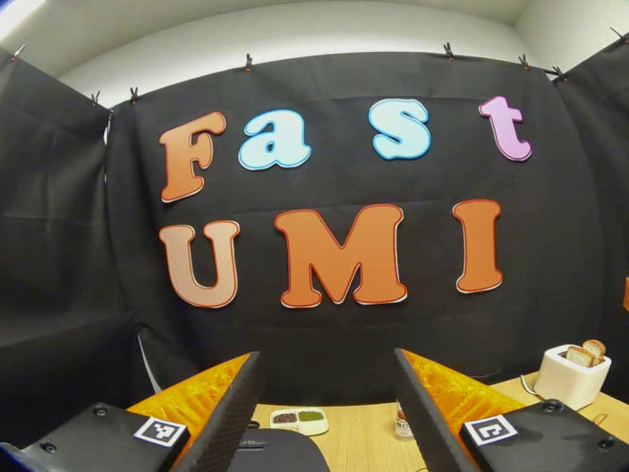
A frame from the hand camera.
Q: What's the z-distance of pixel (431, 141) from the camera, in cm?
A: 73 cm
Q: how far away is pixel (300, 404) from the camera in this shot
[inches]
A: 30 in
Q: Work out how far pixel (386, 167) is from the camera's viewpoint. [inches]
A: 29 in
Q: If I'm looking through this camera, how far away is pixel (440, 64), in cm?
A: 73 cm
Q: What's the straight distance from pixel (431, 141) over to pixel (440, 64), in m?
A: 0.36 m
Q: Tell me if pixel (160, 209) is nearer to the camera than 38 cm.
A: no
